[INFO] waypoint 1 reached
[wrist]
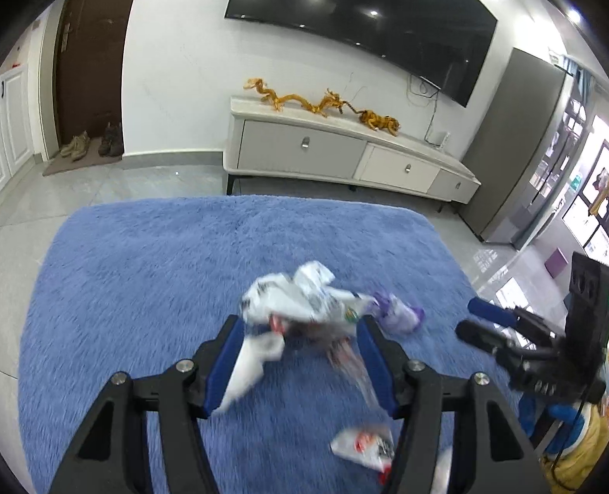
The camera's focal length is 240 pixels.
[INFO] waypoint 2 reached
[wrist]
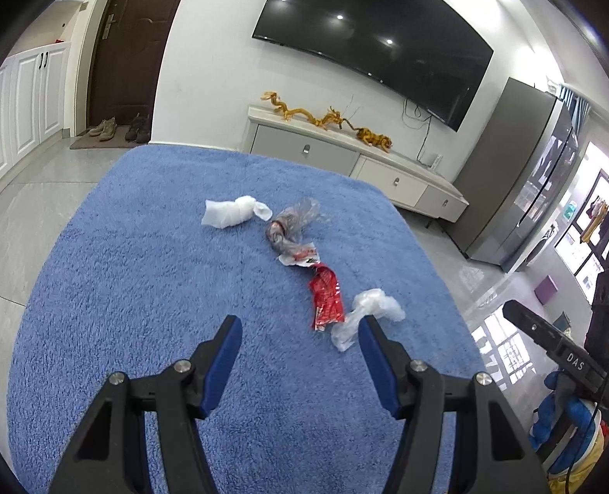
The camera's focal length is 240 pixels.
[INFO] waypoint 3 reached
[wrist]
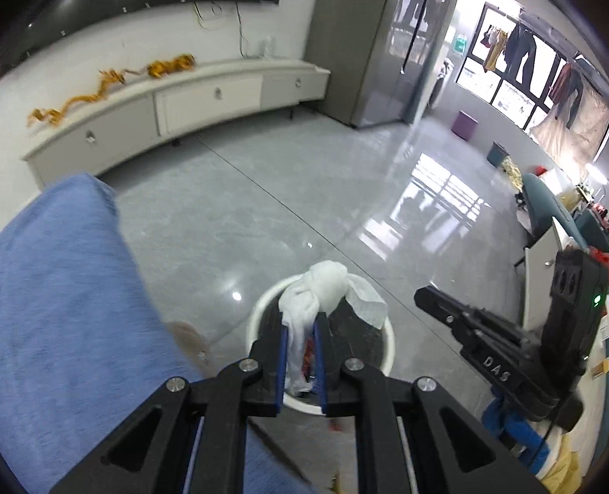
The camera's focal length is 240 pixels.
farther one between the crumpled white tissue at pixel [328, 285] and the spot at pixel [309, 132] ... the spot at pixel [309, 132]
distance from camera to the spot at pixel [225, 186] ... 932 mm
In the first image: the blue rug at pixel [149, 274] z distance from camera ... 190 mm
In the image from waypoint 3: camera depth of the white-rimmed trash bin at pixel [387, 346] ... 366 mm
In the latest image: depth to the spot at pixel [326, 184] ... 1063 mm
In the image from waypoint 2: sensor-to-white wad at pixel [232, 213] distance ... 280 mm
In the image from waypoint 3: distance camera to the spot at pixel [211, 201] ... 868 mm
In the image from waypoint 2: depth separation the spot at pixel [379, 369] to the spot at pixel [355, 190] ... 428 mm
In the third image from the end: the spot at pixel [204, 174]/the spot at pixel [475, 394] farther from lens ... the spot at pixel [204, 174]
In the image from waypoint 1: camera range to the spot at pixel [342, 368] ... 178 mm
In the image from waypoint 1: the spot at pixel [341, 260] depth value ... 267 mm
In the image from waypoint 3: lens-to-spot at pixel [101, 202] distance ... 199 mm
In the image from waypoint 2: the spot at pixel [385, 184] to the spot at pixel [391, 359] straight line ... 1508 mm
